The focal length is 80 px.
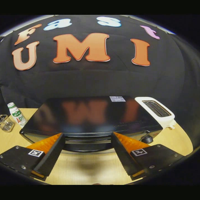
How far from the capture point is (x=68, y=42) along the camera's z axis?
1.296 feet

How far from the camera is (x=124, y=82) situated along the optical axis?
1.956 ft

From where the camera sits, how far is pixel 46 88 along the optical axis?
1.748 feet

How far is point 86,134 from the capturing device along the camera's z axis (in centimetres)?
16.4

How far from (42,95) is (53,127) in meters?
0.550

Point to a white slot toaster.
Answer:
(156, 110)

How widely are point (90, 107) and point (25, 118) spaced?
1.332 feet

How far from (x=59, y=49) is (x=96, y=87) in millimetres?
397

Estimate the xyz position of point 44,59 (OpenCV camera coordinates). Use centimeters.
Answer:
(-39.0, -32.0, 41.5)

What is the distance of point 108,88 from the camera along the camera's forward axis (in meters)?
0.603

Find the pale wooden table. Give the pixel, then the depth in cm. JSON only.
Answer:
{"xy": [86, 166], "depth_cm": 21.0}

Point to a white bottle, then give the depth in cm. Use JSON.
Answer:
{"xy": [16, 114], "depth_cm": 22.4}

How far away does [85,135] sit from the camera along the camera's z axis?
15.7 cm

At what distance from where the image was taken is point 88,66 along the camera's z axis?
512 mm

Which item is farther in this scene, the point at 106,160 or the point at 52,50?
the point at 52,50

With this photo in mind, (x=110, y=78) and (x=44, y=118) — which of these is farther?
(x=110, y=78)

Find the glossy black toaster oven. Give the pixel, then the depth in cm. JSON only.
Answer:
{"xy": [88, 116], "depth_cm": 22.7}

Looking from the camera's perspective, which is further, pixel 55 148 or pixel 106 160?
pixel 106 160

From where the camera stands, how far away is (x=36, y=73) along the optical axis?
1.493ft

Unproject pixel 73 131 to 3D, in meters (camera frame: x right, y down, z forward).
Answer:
(-0.058, 0.072, 0.166)

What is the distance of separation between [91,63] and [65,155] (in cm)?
55.6
